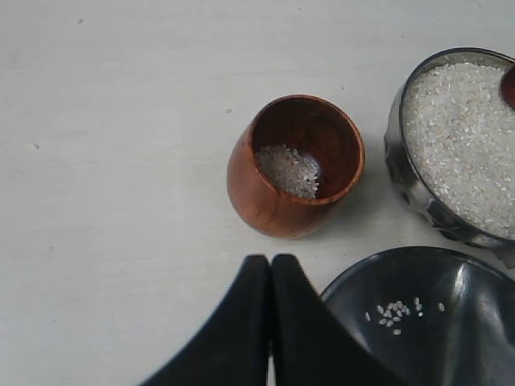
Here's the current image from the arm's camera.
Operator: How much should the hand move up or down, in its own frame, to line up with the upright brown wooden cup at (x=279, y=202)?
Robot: 2.9 centimeters down.
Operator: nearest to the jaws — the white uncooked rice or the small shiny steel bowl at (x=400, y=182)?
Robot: The small shiny steel bowl.
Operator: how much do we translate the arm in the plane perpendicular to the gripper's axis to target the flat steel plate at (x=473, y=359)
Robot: 13.2 centimeters right / 15.0 centimeters down.
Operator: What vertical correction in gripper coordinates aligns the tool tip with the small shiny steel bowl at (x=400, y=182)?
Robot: 4.1 centimeters down.
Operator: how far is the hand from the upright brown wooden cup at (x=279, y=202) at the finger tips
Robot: 12.0 centimeters.
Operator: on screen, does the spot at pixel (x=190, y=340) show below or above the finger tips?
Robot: Below.
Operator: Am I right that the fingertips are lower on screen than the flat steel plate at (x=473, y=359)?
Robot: No.
